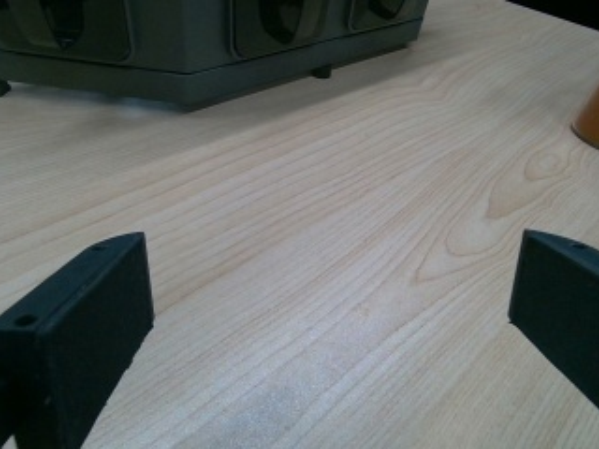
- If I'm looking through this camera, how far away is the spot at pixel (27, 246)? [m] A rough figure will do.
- 0.18 m.
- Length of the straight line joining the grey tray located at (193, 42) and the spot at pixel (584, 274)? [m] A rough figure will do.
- 0.22 m.
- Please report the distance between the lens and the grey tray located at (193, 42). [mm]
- 233 mm.
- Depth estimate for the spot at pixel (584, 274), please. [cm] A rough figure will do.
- 8 cm.
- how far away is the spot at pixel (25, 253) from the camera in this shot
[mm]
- 173 mm.
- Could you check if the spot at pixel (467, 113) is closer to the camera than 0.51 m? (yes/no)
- Yes.
